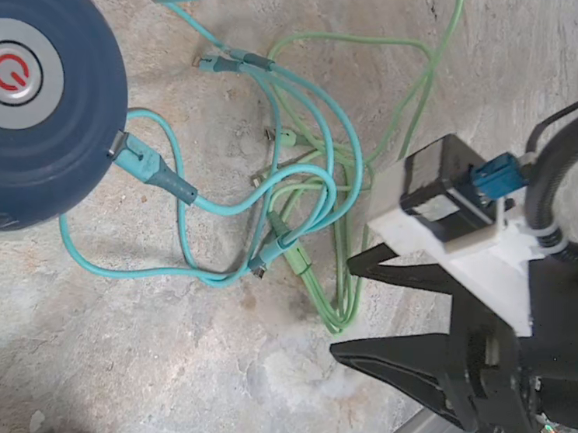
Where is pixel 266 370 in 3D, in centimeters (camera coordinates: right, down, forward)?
(-1.8, 9.0, 33.8)

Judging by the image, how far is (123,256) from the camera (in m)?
0.272

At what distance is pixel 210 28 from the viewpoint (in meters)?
0.305

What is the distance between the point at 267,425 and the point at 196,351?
0.072m

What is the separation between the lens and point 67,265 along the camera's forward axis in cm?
25.2

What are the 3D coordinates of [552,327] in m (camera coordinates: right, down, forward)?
(0.119, 0.047, 0.266)

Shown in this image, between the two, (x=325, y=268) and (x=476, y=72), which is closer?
(x=325, y=268)

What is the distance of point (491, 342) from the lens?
27.1cm

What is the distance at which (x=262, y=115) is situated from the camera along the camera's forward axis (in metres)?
0.333

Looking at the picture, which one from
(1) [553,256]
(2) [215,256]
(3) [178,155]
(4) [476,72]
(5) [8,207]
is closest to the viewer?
(5) [8,207]

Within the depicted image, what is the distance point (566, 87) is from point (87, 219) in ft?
1.822

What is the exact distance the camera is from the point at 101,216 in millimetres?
263

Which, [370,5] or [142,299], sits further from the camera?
[370,5]

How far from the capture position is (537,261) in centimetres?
27.2

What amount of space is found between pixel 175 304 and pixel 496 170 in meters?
0.176

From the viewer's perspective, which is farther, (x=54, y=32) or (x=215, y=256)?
(x=215, y=256)

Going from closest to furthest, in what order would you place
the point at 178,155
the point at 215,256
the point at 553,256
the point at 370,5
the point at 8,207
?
the point at 8,207 < the point at 553,256 < the point at 178,155 < the point at 215,256 < the point at 370,5

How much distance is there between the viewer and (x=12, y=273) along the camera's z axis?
0.235 metres

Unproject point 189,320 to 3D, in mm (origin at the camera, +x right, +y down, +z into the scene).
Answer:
(-60, 55, 300)

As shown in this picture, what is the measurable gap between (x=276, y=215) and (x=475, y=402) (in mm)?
142

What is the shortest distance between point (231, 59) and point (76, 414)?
0.651ft

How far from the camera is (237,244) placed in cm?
32.1

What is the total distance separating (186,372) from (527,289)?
0.181 m
